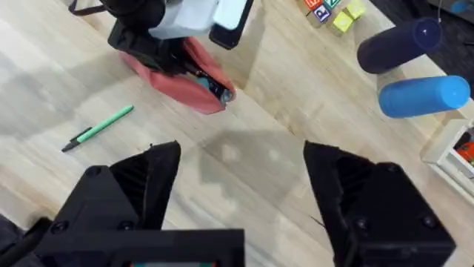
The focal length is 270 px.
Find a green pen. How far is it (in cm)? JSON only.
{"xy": [111, 119], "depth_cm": 49.4}
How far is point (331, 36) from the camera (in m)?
0.549
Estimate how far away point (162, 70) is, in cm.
40.6
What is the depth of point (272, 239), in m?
0.540
